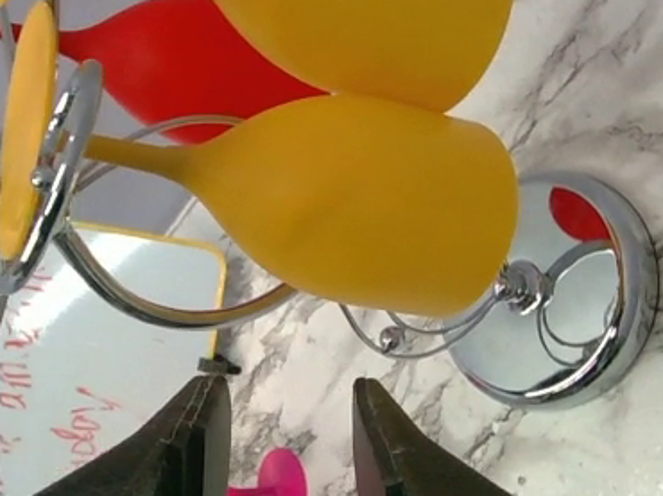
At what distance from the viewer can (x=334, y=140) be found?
0.235 meters

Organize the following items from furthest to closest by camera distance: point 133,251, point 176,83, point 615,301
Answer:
point 133,251, point 615,301, point 176,83

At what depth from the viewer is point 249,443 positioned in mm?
672

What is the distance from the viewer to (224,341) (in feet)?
2.367

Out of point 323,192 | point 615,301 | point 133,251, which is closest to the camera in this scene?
point 323,192

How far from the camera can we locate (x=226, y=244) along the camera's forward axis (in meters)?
0.734

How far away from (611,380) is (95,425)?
516 millimetres

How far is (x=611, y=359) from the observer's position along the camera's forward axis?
385mm

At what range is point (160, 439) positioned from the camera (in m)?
0.104

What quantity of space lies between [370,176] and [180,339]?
50.6cm

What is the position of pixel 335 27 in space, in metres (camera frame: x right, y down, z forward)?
(0.001, -0.072, 0.236)

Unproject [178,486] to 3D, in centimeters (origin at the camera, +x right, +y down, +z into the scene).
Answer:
(-2.5, 3.8, 10.9)

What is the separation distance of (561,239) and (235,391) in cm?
40.0

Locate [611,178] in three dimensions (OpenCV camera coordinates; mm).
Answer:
(164, -40, 419)

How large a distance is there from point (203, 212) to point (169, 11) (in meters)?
0.498

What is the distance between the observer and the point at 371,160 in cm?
23.6

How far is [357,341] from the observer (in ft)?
1.880

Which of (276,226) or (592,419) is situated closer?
(276,226)

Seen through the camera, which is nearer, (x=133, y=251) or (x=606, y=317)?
(x=606, y=317)

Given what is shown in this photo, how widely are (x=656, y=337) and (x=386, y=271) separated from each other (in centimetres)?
21.5

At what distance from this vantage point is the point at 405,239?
242 mm

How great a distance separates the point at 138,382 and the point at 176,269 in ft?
0.397

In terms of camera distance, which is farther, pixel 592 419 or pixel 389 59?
pixel 592 419
